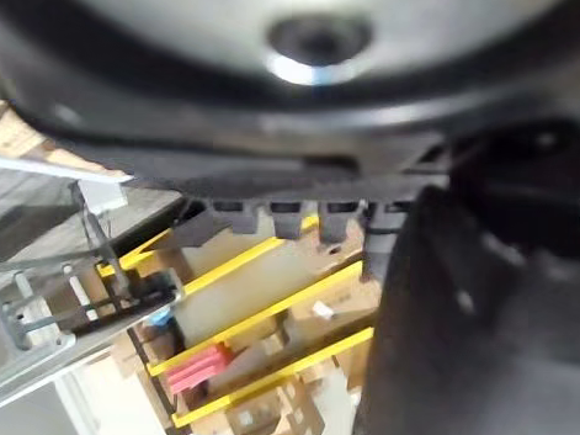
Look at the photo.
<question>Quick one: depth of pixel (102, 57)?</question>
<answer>About 2.3 in.</answer>
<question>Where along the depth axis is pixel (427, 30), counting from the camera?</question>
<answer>About 2.1 in.</answer>
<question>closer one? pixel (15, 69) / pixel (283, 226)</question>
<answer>Pixel (15, 69).</answer>
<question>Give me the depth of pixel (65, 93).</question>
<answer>About 2.3 in.</answer>
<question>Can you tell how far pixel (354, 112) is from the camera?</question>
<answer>About 2.1 in.</answer>
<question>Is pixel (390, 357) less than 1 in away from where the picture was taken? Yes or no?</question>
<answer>No.</answer>
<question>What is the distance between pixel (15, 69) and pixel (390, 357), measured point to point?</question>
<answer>About 3.0 in.</answer>
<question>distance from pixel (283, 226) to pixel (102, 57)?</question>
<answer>About 3.3 in.</answer>
